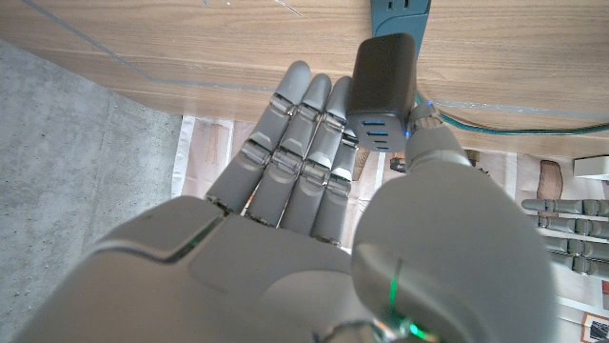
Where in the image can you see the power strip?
(400, 10)

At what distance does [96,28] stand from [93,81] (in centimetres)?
32.4

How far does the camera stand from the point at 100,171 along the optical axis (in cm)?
60.2

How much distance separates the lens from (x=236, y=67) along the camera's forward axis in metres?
0.374

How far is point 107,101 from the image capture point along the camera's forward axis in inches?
23.49

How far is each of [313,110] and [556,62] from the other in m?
0.335

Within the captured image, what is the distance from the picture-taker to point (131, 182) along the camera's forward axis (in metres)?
0.696

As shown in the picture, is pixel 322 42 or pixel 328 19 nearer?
pixel 328 19

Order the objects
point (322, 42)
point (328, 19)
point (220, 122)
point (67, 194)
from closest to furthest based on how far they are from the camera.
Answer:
point (328, 19)
point (322, 42)
point (67, 194)
point (220, 122)

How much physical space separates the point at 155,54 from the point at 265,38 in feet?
0.752

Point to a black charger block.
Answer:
[383, 70]

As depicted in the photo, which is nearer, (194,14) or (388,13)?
(388,13)

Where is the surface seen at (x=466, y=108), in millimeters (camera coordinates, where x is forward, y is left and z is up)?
(395, -296, 122)

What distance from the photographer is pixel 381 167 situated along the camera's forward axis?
657mm

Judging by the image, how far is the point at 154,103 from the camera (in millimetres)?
660

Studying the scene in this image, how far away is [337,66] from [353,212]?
437 mm

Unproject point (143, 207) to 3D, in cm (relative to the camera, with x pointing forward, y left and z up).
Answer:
(75.0, 58.6, -9.3)

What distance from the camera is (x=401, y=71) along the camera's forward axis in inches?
4.16

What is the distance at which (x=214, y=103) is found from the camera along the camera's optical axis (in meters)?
0.579
